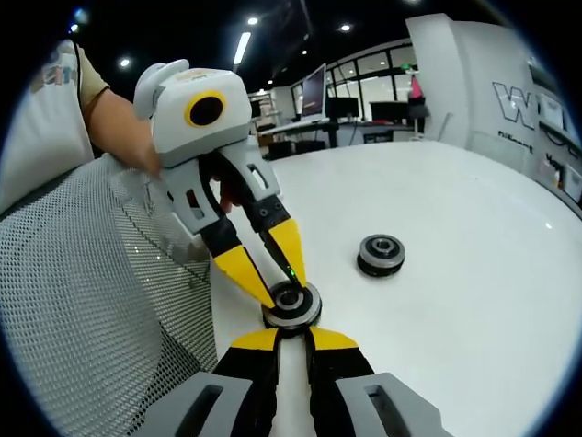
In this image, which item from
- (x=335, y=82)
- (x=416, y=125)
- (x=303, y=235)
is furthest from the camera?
(x=335, y=82)

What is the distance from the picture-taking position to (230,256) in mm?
117

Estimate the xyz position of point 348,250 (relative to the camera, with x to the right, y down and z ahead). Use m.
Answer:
(0.057, 0.032, 0.187)

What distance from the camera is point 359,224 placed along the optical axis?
0.226 metres

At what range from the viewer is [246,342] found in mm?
83

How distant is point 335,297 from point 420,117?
2429 mm

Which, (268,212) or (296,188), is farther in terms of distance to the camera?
(296,188)

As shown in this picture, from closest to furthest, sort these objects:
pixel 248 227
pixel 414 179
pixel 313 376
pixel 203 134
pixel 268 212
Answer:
pixel 313 376 → pixel 203 134 → pixel 268 212 → pixel 248 227 → pixel 414 179

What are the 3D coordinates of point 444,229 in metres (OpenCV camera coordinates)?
(0.190, 0.010, 0.185)

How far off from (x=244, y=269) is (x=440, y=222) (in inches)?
9.50

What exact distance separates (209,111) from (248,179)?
5.7cm

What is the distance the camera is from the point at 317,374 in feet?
0.210

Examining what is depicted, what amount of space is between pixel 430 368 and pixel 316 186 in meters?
0.321

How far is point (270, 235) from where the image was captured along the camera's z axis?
13.0 cm

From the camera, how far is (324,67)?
575 millimetres

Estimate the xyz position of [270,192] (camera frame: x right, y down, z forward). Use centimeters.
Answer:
(-1.5, -1.9, 13.9)

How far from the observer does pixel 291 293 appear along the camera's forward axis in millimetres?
130

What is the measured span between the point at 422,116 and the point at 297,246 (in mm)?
2431

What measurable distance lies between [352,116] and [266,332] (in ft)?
9.051

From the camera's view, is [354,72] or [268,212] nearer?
[268,212]

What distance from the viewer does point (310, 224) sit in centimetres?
24.1

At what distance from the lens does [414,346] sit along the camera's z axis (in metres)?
0.089

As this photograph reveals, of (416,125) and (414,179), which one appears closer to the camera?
(414,179)
